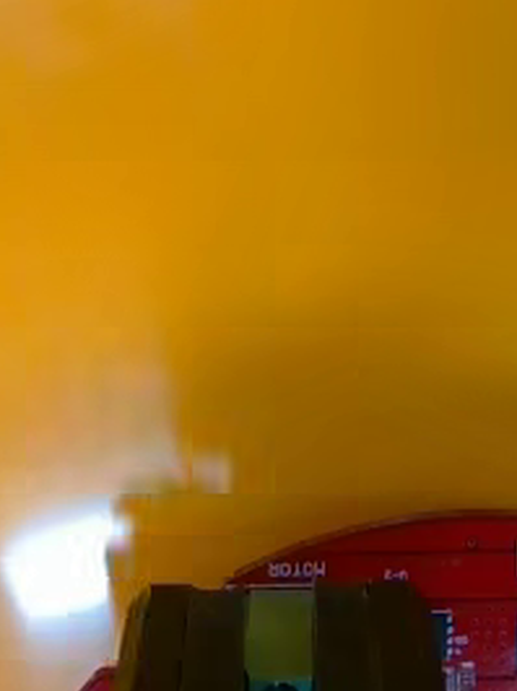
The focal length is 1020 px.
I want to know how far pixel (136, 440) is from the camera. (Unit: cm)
Looks like 12.3 cm.
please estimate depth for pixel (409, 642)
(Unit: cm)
I'd estimate 10.3 cm.
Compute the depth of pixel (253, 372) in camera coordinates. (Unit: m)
I'd say 0.118 m.
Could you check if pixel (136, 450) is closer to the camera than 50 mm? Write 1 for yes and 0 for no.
0
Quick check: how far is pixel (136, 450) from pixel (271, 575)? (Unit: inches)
0.9 in or so.
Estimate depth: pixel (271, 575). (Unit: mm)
Somewhere near 132 mm.
